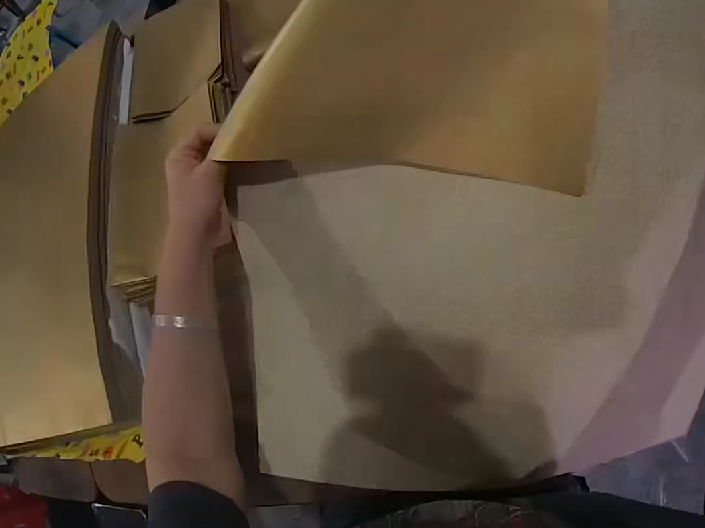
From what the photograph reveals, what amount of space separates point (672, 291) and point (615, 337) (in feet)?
0.207

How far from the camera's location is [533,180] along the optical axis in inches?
10.22

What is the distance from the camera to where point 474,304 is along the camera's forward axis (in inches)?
12.44

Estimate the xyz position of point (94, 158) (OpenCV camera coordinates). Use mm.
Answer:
(-371, -141, 483)

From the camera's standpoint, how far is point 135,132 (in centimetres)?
53.4

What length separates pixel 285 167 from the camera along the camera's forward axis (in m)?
0.354

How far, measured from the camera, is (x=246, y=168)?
36.6cm

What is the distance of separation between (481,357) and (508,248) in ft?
0.320

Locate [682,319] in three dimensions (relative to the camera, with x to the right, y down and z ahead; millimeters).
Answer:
(281, 54, 268)

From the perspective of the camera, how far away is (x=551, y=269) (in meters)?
0.276

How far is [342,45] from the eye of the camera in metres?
0.260

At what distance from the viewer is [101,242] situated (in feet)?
1.518

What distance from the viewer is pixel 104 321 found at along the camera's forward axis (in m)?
0.421

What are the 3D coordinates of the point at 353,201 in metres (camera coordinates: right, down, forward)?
(0.001, -0.053, 0.344)
